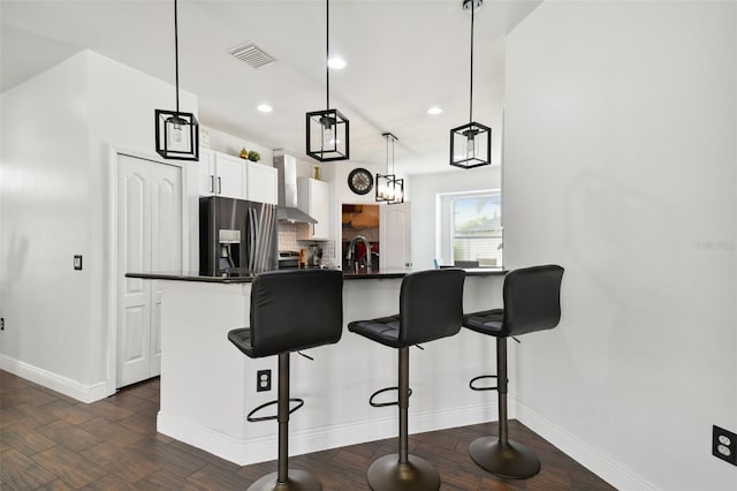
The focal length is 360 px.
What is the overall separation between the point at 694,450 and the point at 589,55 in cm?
197

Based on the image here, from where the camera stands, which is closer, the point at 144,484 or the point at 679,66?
the point at 679,66

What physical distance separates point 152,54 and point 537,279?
10.9ft

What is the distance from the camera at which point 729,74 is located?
1.36 meters

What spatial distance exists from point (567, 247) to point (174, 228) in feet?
11.0

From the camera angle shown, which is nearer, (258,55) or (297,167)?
(258,55)

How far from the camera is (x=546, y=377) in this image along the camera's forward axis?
230 cm

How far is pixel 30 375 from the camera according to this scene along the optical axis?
10.9ft

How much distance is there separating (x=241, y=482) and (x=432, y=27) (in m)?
3.07

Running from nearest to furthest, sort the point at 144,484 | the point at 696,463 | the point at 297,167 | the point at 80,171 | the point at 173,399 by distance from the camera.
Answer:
the point at 696,463 < the point at 144,484 < the point at 173,399 < the point at 80,171 < the point at 297,167

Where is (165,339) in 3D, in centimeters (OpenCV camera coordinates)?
(-133, 61, 235)

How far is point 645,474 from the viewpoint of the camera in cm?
168

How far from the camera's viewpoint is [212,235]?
12.2ft

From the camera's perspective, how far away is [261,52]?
2.88 m

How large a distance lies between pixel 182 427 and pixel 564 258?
2.56 m

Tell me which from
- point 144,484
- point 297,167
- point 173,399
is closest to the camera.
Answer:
point 144,484

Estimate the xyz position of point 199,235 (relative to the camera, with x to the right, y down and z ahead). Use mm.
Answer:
(-1770, -103, 3787)

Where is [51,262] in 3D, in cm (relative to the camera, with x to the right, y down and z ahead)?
(-280, 15, 318)

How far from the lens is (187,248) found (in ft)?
11.7

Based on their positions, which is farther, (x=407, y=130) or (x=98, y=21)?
(x=407, y=130)

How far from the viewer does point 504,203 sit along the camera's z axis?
2730 mm

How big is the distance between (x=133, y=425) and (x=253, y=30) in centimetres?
288

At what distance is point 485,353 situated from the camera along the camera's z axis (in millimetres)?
2525
